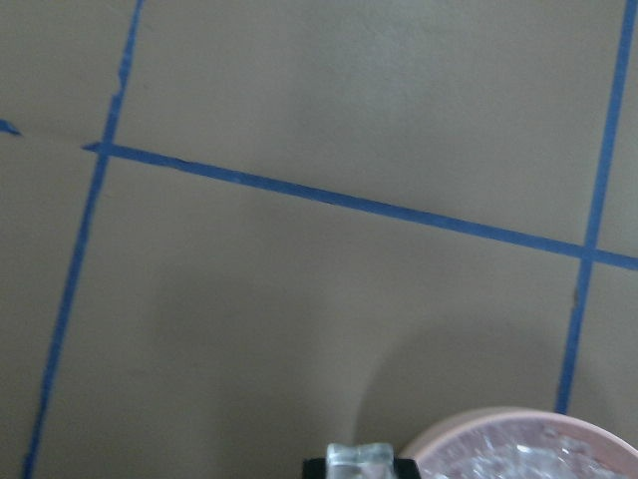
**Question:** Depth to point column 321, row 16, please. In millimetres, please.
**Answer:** Approximately 388 mm

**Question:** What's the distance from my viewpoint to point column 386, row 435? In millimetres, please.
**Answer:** Approximately 366 mm

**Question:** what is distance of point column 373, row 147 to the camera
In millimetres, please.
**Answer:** Approximately 381 mm

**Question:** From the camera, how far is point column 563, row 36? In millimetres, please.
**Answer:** Approximately 384 mm

